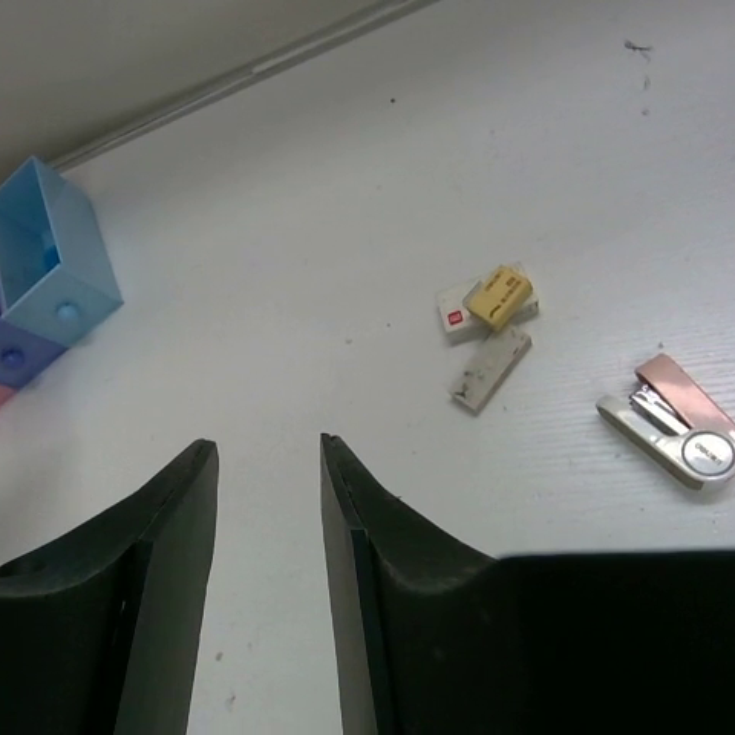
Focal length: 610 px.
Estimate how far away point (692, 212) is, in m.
0.336
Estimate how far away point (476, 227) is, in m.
0.401
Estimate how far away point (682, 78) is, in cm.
36.4
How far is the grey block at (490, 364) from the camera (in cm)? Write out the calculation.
Real size ≈ 5.6 cm
Edge pixels: (460, 403), (520, 327)
Size in the image = √((520 - 460)² + (403 - 327)²) = 97 px
Distance from the camera = focal length · real size / size in the image = 610 · 5.6 / 97 = 35.2 cm
